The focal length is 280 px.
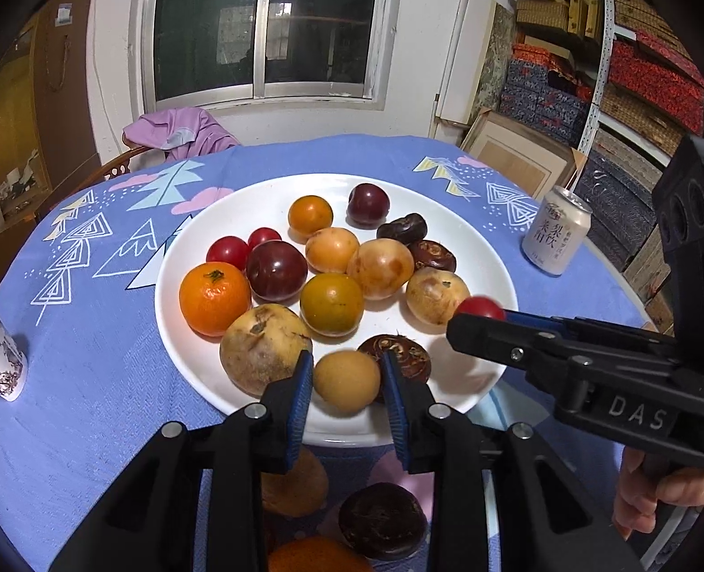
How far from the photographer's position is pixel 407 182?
367 millimetres

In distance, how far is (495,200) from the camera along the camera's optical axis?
14.84 inches

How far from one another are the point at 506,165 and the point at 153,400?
141.3 cm

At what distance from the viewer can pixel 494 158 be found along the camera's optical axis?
1.126m

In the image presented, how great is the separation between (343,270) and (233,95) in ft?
4.250

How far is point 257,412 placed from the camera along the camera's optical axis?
0.075 m

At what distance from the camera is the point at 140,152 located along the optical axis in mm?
702

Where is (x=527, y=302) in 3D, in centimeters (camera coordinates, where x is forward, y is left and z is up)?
(22.9, -16.8, -1.5)

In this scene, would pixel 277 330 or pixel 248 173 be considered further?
pixel 248 173

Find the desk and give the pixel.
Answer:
(101,355)

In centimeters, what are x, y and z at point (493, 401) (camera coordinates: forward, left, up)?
(15.5, -9.3, -7.5)

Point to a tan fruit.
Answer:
(346, 382)

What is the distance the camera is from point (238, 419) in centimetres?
7.1

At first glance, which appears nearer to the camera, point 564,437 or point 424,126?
point 564,437

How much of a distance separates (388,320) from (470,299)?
0.220ft

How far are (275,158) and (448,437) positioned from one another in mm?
412

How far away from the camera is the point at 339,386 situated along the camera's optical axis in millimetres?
105

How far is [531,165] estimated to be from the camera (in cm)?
95.4

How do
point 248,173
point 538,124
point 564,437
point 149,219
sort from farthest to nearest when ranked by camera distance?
point 538,124
point 248,173
point 149,219
point 564,437
